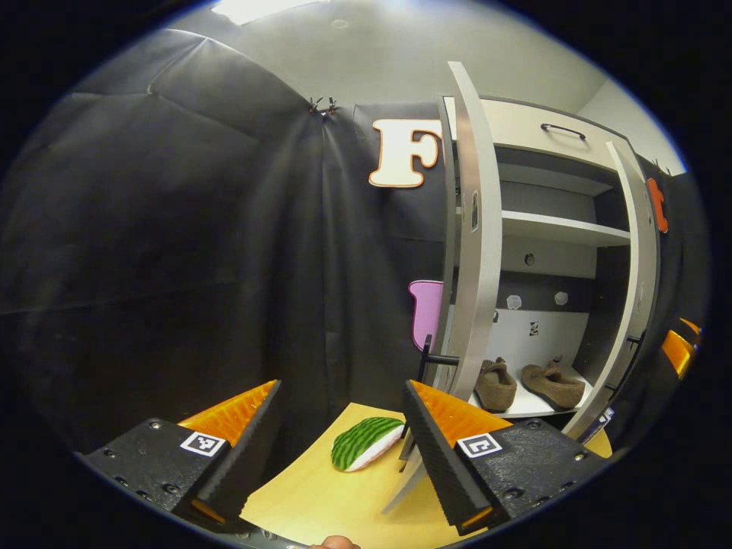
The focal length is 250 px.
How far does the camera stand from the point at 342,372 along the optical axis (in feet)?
3.040

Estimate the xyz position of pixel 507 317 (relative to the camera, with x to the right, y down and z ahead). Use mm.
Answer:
(423, 143, 629)

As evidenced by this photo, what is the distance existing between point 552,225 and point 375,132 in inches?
27.94

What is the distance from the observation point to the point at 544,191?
566 mm

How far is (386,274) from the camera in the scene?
0.840 m

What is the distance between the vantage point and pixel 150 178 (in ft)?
0.970

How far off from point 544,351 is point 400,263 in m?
0.606

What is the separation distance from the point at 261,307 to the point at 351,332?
427mm

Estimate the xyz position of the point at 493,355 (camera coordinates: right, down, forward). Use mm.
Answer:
(407, 286, 656)

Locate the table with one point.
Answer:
(316, 503)

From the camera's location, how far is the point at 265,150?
1.837ft

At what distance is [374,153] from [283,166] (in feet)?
1.126

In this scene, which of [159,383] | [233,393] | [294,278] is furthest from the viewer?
[294,278]

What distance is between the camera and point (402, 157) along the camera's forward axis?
75.7 cm

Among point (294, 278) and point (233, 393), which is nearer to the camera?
point (233, 393)

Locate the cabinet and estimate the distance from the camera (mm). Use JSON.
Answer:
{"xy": [544, 228], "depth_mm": 424}

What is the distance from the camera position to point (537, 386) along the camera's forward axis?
0.439 metres

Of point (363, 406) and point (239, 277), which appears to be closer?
point (239, 277)

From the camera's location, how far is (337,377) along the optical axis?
0.913 metres
